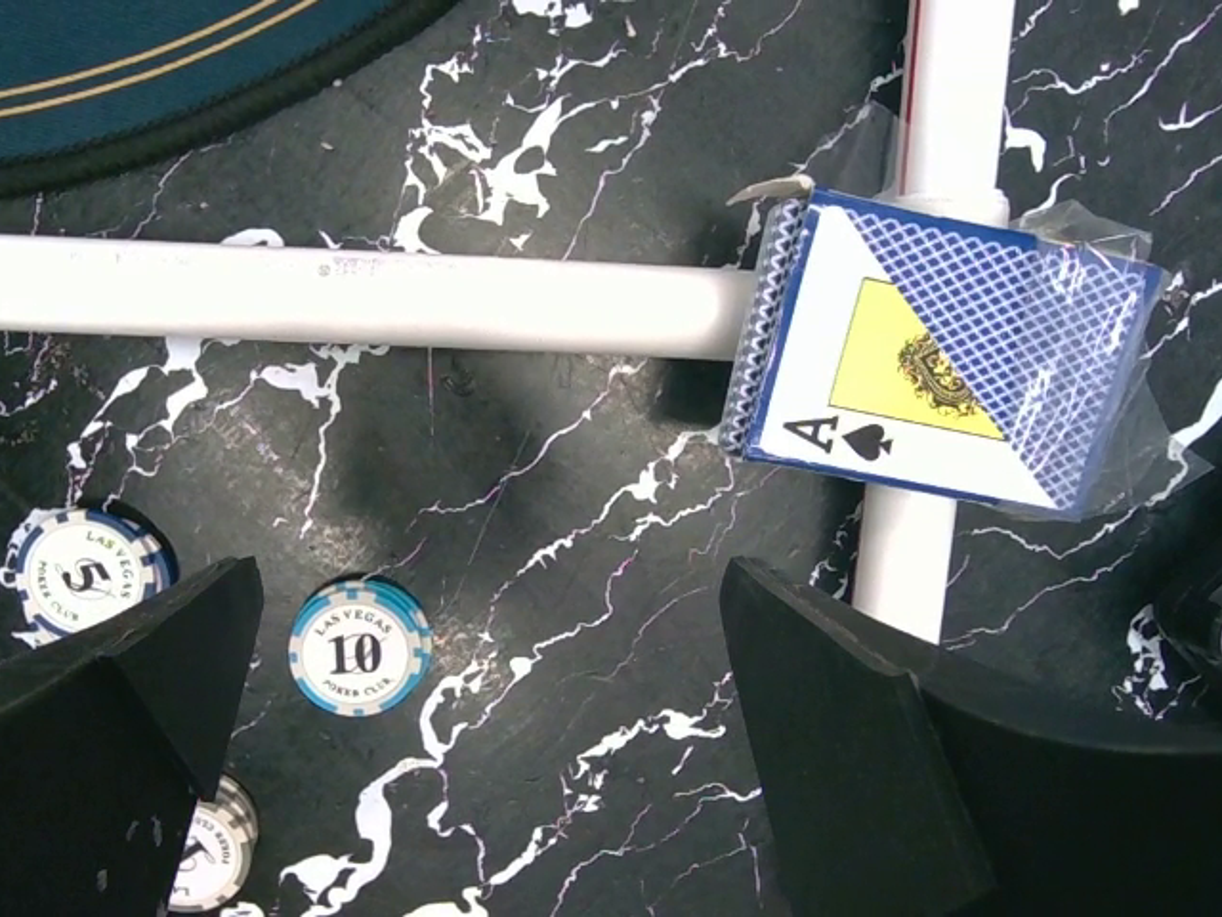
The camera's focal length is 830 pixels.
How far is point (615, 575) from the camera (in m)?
0.261
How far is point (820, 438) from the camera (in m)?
0.202
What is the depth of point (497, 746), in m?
0.269
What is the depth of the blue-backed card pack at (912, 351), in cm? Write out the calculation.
Physical size ≈ 9.2 cm
Opposite edges: (750, 317), (1123, 396)
Size in pixels = √((1123 - 750)² + (396 - 317)²) = 381 px
Depth = focal length × physical size / size in pixels = 830 × 9.2 / 381 = 20.0 cm
